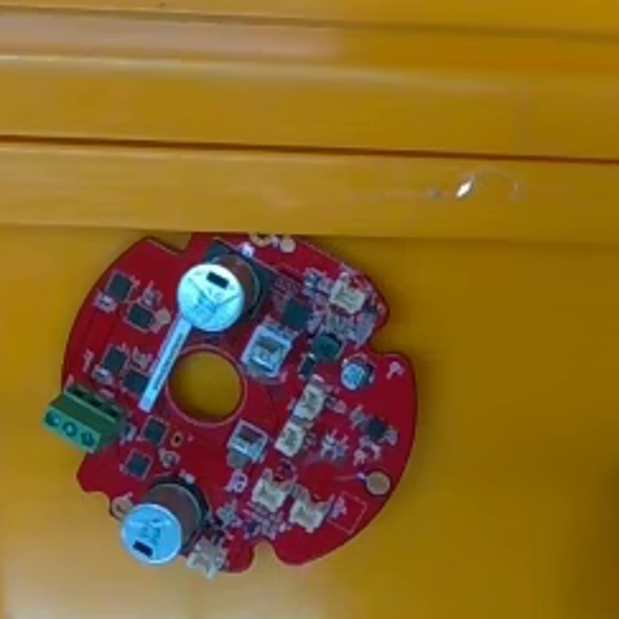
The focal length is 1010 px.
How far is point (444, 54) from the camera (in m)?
0.213
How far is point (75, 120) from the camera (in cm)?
17.7
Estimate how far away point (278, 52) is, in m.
0.199
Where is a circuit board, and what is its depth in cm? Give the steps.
Location: (314, 434)
Endpoints: (88, 296), (388, 493)
Apparent span = √((388 − 88)² + (493 − 296)²) = 359 px
Real span ≈ 9.1 cm
Distance from the camera = focal length × real span / apparent span = 1010 × 9.1 / 359 = 25.6 cm
